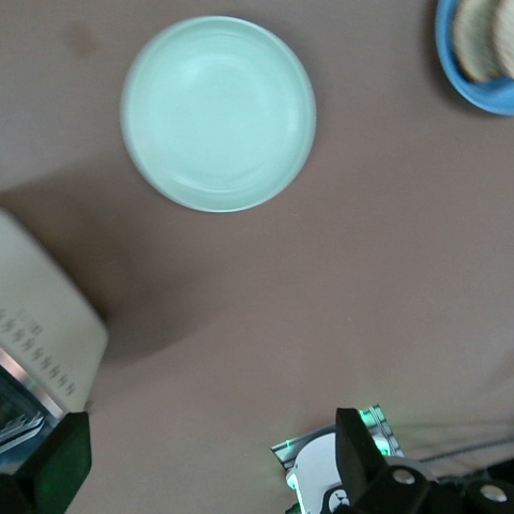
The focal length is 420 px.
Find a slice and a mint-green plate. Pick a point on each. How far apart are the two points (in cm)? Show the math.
Slice: pixel (472, 21), depth: about 42.1 cm
Mint-green plate: pixel (218, 112), depth: about 45.2 cm
Gap in the image plane: about 27.4 cm
Depth gap = 45.2 - 42.1 = 3.1 cm
Distance = sqrt(gap in the image plane^2 + depth gap^2) = sqrt(27.4^2 + 3.1^2) = 27.6 cm
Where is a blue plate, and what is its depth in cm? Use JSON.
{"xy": [507, 96], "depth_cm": 45.7}
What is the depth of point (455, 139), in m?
0.487
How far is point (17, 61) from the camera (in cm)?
42.2
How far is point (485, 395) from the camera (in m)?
0.673
